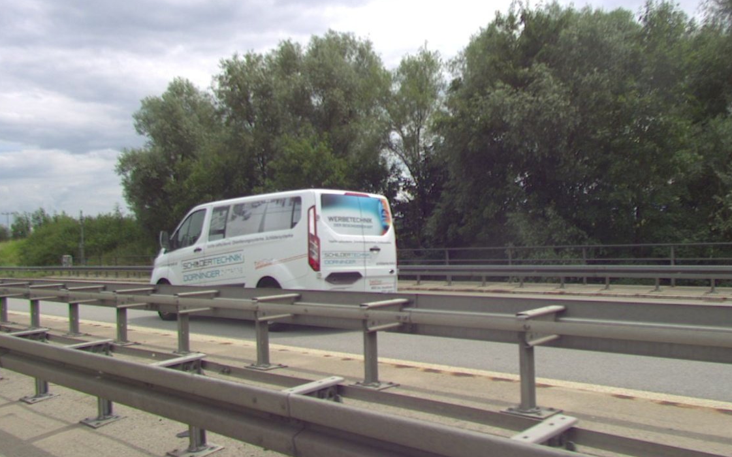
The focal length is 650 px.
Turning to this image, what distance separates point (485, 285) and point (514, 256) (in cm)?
49

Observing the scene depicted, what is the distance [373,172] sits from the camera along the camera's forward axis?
32.5 meters

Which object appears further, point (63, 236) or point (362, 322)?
point (63, 236)

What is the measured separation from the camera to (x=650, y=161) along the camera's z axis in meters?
25.7

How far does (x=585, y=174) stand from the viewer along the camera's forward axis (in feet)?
80.1

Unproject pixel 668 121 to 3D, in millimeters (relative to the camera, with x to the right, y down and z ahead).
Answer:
(10993, -3790, 23244)

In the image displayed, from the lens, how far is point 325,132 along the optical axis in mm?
37871

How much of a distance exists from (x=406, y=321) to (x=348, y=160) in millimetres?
33936

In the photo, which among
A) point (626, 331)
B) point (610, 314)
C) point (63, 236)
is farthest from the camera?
point (63, 236)

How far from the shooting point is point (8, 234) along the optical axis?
7730 cm

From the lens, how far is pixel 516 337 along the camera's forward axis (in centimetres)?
429

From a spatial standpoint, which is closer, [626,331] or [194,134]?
[626,331]

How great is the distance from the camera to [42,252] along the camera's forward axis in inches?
2075

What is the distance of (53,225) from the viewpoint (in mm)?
63166

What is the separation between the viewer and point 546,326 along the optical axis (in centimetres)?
364

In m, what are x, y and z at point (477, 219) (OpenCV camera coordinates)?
(1.19, -0.09, 6.88)

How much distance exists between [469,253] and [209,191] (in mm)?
32451

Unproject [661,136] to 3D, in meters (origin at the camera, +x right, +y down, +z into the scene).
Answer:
(10.81, -3.26, 23.46)

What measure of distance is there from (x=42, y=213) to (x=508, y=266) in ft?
244

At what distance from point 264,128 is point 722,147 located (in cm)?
2401

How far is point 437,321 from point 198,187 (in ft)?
114

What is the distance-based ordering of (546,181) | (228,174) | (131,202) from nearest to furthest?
(546,181) < (228,174) < (131,202)

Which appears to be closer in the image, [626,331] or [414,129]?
[626,331]
